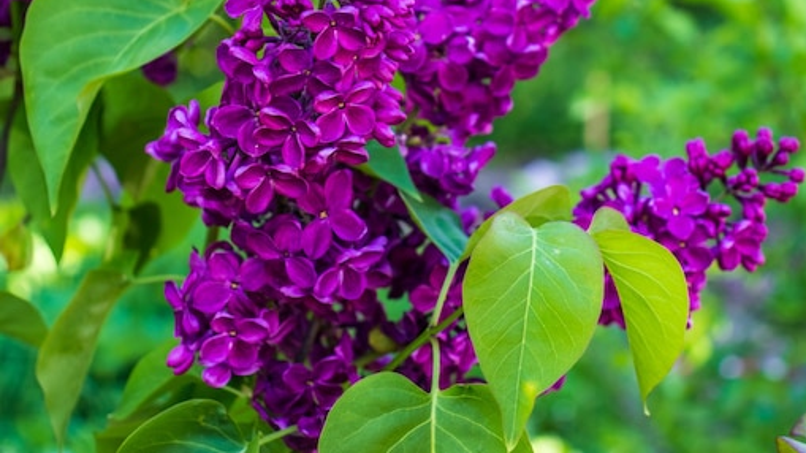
Compute the depth of the lilac flower panicle at (314, 168) in camera coordinates. Answer: 45.8 centimeters
If you measured straight from the lilac flower panicle at (314, 168) to the heart-shaped green leaf at (100, 35) with a ruler, what would you get? Answer: 9.8 centimeters
